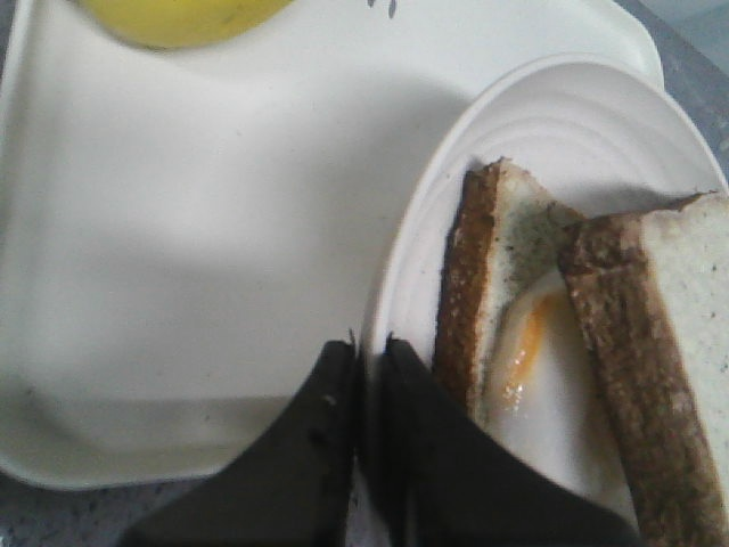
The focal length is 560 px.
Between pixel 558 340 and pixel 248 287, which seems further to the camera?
pixel 248 287

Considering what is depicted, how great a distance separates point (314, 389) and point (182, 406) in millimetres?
94

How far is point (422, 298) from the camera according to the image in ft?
0.52

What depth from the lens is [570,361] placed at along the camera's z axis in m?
0.17

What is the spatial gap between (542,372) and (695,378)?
0.04m

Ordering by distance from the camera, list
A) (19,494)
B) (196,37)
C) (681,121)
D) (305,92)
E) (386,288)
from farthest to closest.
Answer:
1. (305,92)
2. (681,121)
3. (196,37)
4. (19,494)
5. (386,288)

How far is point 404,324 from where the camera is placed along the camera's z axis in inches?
6.06

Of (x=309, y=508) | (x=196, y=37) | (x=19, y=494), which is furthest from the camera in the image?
(x=196, y=37)

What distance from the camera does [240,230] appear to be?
0.650 feet

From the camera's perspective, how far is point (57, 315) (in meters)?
0.16

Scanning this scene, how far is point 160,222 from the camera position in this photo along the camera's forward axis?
0.592ft

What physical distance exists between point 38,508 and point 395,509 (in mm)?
107

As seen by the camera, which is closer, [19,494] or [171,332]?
[19,494]

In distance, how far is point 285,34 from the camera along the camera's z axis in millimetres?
223

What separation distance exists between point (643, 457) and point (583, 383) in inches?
1.09

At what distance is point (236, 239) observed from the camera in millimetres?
197

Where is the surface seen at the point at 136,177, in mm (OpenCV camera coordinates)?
(-73, -22, 178)

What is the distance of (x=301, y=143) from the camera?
0.723 feet

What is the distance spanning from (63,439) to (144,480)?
2.8 centimetres

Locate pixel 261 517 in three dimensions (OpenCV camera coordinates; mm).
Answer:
(-11, 29, 61)

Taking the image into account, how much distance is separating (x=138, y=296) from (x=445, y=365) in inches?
3.76

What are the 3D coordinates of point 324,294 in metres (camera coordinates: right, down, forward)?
(-0.016, 0.018, 0.216)

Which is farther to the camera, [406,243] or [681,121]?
[681,121]
